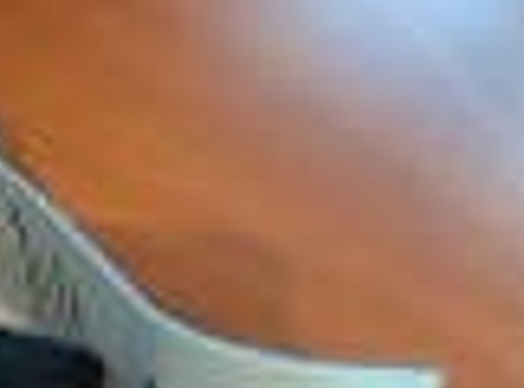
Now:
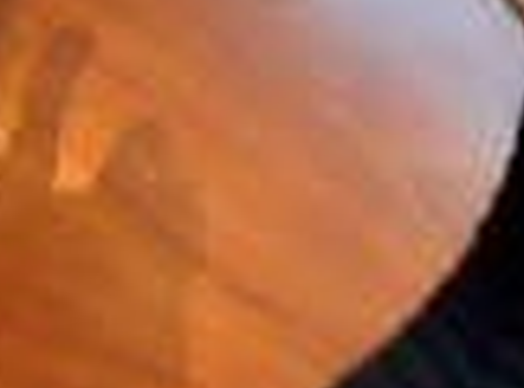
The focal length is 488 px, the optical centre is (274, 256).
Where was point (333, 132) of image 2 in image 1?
[191, 11]
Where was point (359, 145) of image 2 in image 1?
[256, 32]
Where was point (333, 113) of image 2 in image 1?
out of view
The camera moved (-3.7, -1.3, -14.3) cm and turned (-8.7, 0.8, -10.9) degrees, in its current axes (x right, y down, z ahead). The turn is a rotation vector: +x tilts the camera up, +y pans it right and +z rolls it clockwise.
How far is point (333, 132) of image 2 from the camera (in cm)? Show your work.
Same point in image 1: (191, 11)
Lens distortion: too large to triangulate
Depth ≈ 23.7 cm
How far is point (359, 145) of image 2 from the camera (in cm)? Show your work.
Same point in image 1: (256, 32)
Lens distortion: too large to triangulate
Depth ≈ 24.4 cm
